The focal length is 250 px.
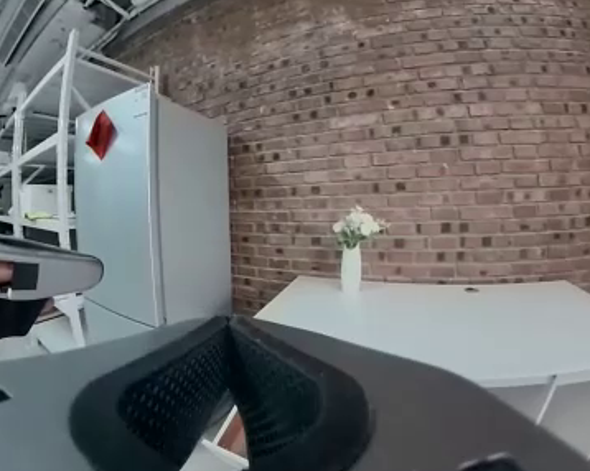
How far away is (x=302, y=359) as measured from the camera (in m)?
0.081

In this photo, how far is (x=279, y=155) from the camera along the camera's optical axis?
1149mm

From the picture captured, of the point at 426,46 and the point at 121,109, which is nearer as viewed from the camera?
the point at 121,109

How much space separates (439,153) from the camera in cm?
95.7

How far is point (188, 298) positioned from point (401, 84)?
49.06 inches

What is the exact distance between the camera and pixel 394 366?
0.259 feet

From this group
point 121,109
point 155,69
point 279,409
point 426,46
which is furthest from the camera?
point 155,69

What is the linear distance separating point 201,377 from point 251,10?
64.10 inches

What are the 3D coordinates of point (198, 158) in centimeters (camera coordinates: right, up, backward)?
(-38.6, 31.1, -92.7)

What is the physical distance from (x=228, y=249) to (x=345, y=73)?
1.003 m

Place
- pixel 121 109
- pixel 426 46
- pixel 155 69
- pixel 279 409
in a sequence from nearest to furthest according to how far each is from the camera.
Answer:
pixel 279 409
pixel 121 109
pixel 426 46
pixel 155 69

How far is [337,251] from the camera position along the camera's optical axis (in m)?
1.142

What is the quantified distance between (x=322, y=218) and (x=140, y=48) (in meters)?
1.810

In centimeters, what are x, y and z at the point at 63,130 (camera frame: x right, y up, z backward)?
(-99.8, 44.4, -72.9)

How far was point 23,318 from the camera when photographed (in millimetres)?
124

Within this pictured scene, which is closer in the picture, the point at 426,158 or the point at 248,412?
the point at 248,412

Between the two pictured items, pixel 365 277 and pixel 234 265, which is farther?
pixel 234 265

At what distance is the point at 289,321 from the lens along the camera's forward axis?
29.54 inches

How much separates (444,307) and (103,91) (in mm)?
2048

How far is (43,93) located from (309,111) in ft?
5.536

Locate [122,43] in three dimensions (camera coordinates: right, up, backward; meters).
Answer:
(-1.347, 1.580, -1.355)

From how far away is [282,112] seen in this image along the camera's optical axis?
3.643ft

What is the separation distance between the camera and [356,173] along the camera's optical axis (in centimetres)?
106.5
